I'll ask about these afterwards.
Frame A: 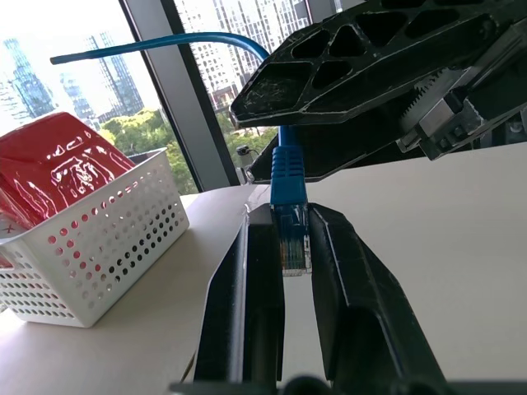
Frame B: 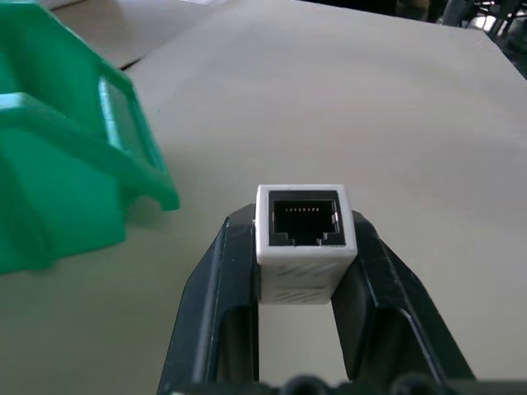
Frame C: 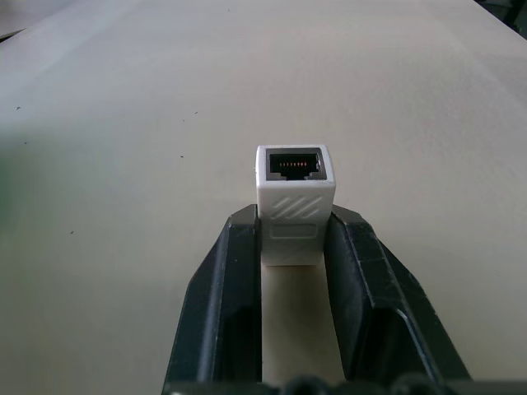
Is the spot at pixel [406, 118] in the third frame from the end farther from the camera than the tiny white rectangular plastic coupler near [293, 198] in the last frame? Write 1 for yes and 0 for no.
1
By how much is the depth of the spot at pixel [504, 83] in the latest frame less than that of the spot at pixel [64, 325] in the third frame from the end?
20.7 centimetres.
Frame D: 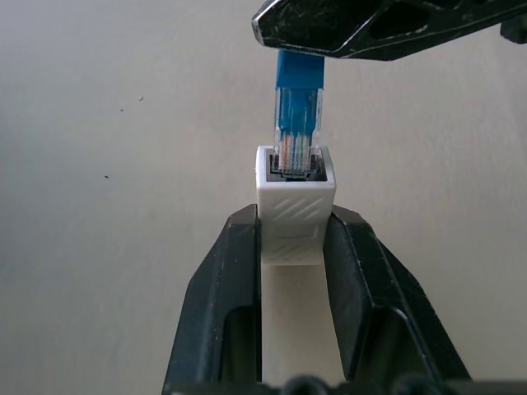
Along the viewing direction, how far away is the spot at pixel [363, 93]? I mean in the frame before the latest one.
19.5 centimetres.
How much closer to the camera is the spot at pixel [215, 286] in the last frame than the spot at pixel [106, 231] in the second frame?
7.3 centimetres.
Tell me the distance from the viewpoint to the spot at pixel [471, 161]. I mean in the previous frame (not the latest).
15.0 centimetres.
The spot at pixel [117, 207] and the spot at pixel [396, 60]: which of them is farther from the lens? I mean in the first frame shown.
The spot at pixel [117, 207].
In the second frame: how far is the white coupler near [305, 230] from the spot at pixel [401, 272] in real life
2.3 centimetres.
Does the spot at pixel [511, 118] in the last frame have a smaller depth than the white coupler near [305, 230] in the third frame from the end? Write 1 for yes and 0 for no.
0
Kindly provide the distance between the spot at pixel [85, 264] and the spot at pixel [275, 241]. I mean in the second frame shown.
11.0 centimetres.
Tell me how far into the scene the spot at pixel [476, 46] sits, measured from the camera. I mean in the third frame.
25.0 centimetres.
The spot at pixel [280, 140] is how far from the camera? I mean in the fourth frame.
8.4 centimetres.
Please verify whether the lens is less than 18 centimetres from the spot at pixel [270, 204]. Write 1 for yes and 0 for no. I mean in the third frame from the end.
1
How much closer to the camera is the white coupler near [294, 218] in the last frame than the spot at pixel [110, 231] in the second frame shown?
5.1 centimetres.
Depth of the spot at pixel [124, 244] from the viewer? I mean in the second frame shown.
15.0 centimetres.
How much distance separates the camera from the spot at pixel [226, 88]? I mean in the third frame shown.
20.1 centimetres.
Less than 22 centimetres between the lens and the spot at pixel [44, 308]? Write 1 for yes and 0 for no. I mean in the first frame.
0
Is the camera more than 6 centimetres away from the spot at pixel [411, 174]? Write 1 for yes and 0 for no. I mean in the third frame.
1
